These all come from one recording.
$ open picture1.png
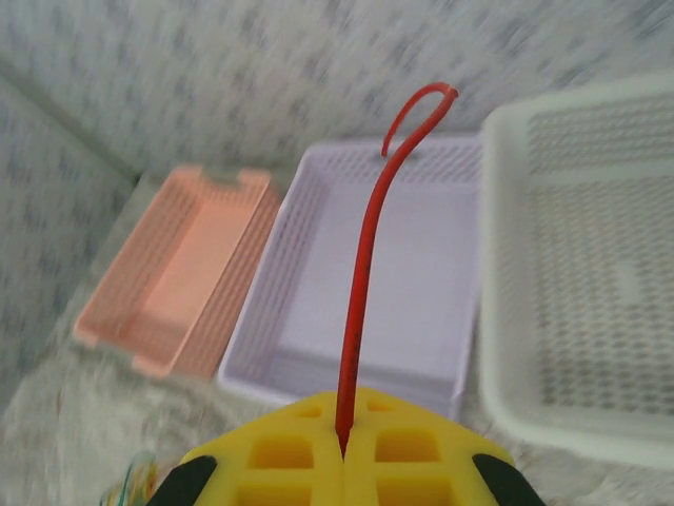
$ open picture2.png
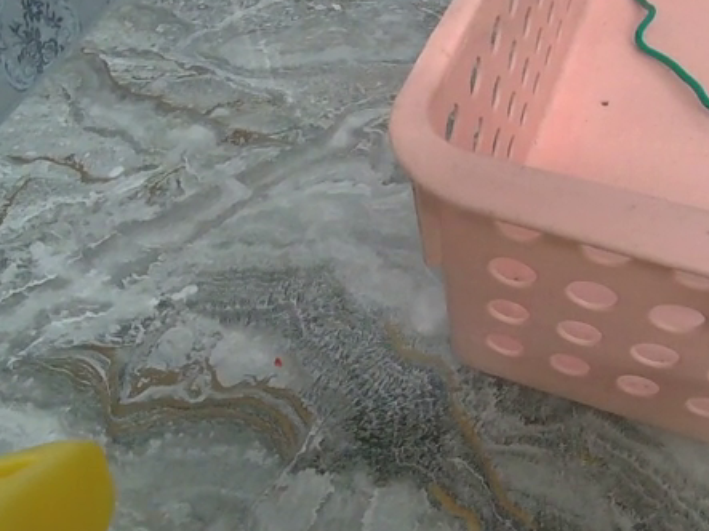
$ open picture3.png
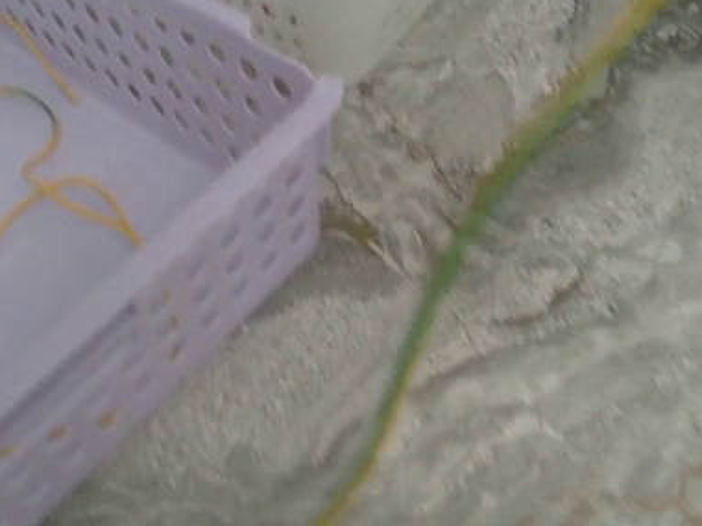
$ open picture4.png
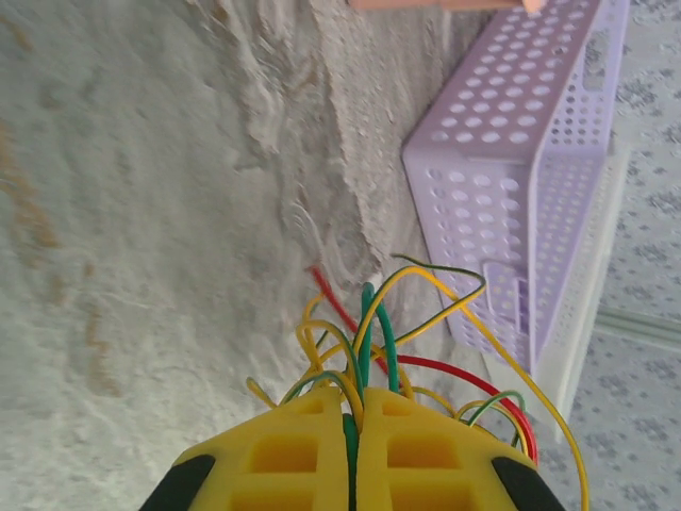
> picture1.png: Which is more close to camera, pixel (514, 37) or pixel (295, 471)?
pixel (295, 471)
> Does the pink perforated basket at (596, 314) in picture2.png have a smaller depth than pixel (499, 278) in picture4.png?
yes
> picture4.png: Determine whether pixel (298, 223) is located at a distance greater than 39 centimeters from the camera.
no
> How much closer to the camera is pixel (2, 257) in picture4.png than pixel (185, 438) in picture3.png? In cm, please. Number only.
13.3
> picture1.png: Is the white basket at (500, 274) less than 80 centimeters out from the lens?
yes
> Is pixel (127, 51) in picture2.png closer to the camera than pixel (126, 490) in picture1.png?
yes
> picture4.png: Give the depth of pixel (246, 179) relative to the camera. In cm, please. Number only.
16.3
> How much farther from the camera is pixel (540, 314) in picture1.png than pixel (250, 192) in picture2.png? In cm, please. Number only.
21.5
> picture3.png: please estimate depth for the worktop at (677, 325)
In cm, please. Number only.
25.7
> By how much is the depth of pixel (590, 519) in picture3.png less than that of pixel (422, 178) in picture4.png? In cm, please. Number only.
4.0
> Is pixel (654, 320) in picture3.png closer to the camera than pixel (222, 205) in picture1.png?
yes
